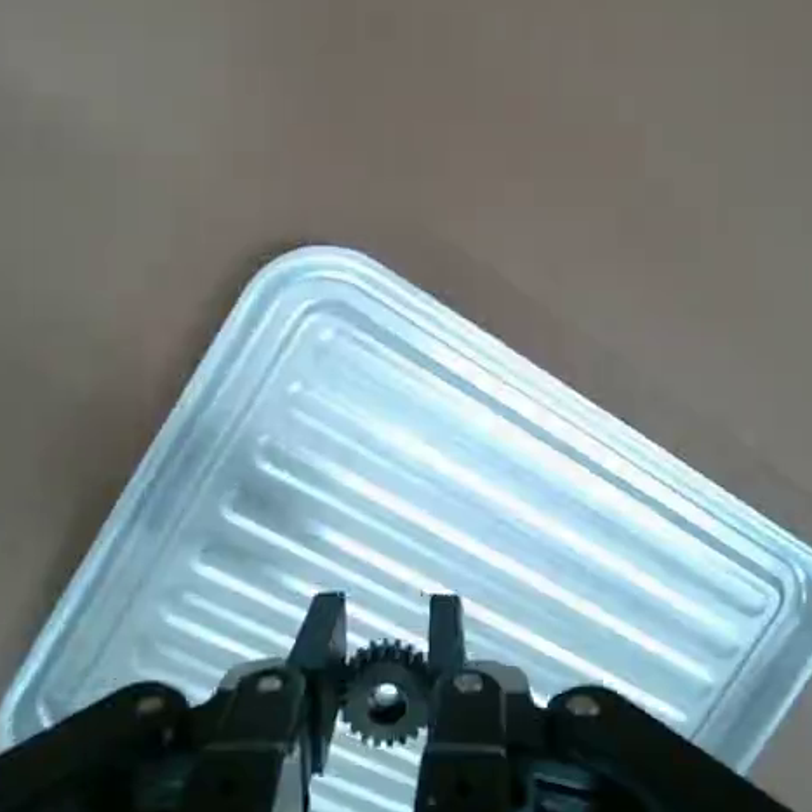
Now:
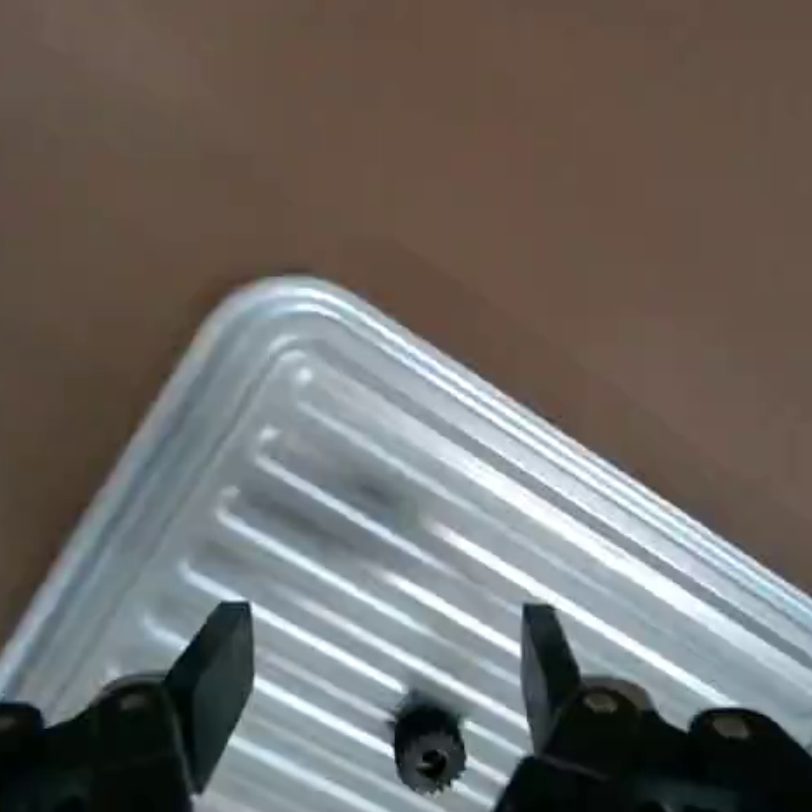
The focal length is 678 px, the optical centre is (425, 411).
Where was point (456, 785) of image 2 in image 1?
hidden
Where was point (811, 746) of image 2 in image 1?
[755, 643]
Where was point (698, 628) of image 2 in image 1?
[665, 547]
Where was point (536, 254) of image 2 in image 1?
[519, 227]
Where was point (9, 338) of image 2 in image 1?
[43, 317]
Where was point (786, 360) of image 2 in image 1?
[729, 313]
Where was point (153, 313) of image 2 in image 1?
[180, 290]
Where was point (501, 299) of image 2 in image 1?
[491, 268]
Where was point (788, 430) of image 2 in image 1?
[732, 373]
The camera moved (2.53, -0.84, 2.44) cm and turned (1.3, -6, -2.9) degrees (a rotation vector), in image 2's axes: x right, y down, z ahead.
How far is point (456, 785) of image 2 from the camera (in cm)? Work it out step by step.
In image 1: hidden, so can't triangulate
Depth ≈ 21.7 cm
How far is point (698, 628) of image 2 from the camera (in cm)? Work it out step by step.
In image 1: (665, 547)
Lens distortion: small
Without the rotation = (665, 547) rotated by (-1.3, 6, 2.9) degrees = (742, 584)
Disparity in x = 742 - 698 = 44 px
Pixels from centre = 742 - 425 = 317 px
Depth = (focal length · move right - pixels from centre · move ahead) / disparity = (678 · 2.53 - 317 · 2.44) / 44 = (1715.34 - 773.48) / 44 = 941.86 / 44 = 21.4 cm
